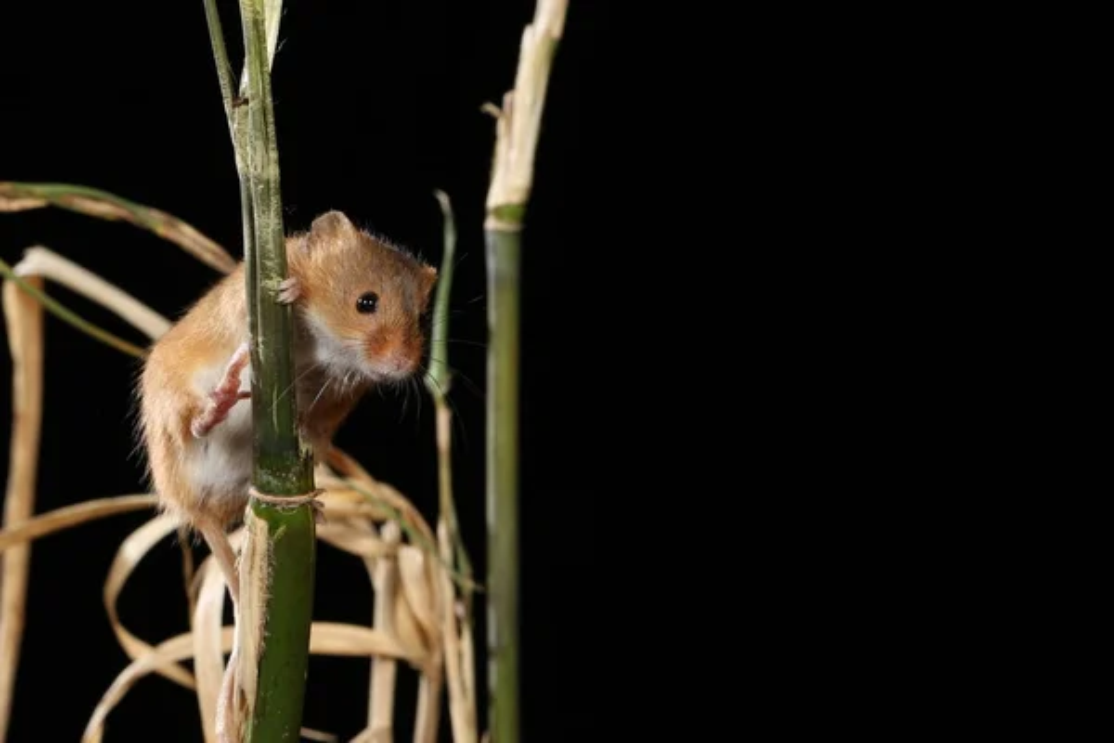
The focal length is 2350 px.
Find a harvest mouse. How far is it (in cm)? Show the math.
Pixel: (327, 353)
Opposite edges: (156, 487), (401, 249)
Span in the image = sqrt((401 - 156)**2 + (487 - 249)**2) = 342 px
Physical span ~ 5.0 cm
Depth = focal length * physical span / span in the image = 2350 * 5.0 / 342 = 34.4 cm
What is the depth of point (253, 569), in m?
0.304
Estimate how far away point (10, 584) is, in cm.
39.7
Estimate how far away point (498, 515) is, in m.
0.351
